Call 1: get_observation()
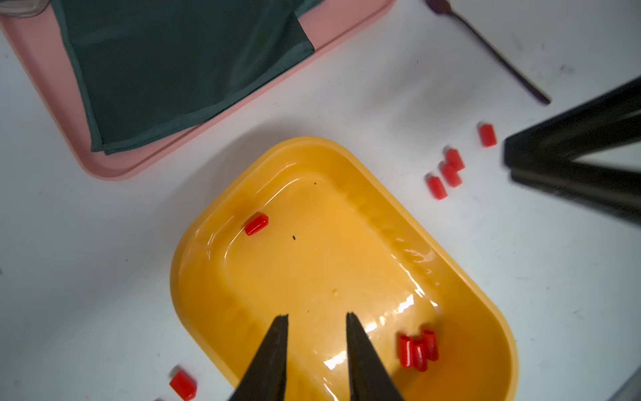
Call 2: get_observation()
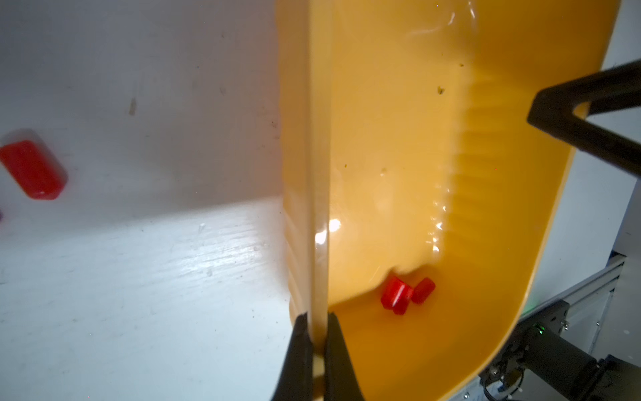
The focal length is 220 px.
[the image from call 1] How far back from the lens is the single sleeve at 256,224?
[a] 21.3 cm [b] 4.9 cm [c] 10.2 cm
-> a
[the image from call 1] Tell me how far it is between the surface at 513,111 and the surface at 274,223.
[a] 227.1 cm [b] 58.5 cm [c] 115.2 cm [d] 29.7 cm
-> d
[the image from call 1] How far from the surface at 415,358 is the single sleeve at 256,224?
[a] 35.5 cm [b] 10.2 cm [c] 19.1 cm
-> c
